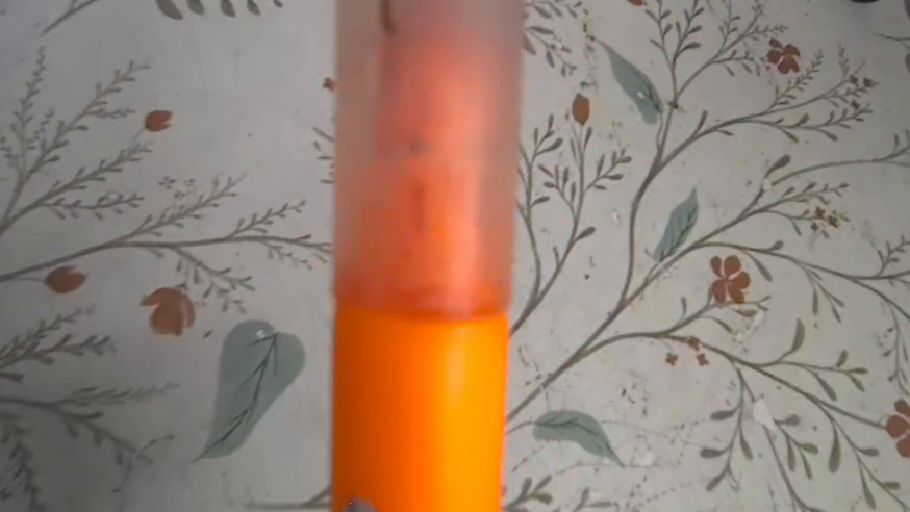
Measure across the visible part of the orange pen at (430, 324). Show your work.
Real size ~ 1.3 cm
Endpoints: (336, 323), (508, 326)
Size in pixels = sqrt((508 - 336)**2 + (326 - 323)**2) = 172 px
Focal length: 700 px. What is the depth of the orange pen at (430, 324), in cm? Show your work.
Depth = focal length * real size / size in pixels = 700 * 1.3 / 172 = 5.3 cm
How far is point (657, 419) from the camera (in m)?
0.199
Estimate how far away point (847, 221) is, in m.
0.242
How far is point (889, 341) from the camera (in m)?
0.233
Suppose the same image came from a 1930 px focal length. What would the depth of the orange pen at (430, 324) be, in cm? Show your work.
Depth = focal length * real size / size in pixels = 1930 * 1.3 / 172 = 14.6 cm
